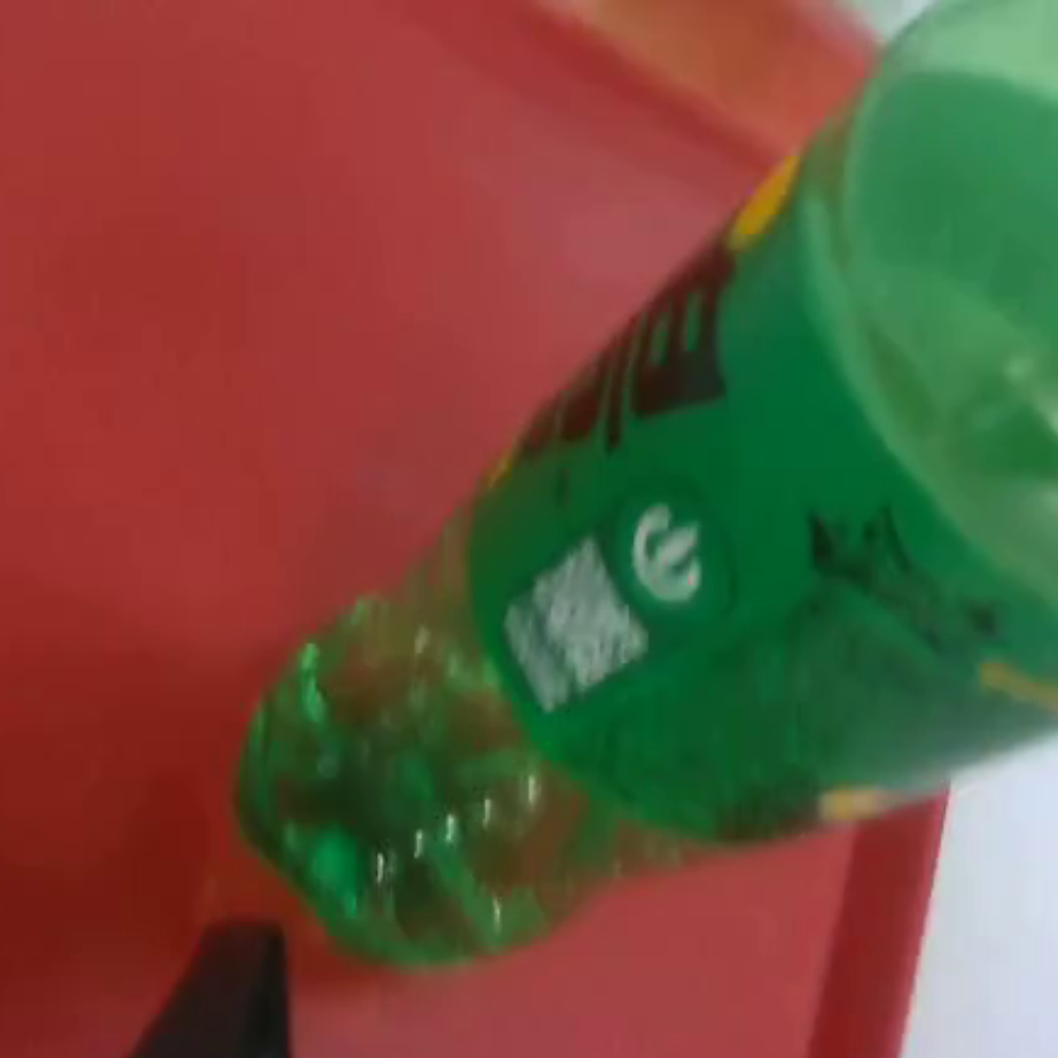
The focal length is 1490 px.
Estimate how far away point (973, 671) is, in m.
0.128
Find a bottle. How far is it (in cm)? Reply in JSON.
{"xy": [769, 578], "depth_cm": 13.4}
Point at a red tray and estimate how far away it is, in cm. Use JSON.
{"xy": [76, 340], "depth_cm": 28.5}
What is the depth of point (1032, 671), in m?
0.125
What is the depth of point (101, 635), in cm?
26.2
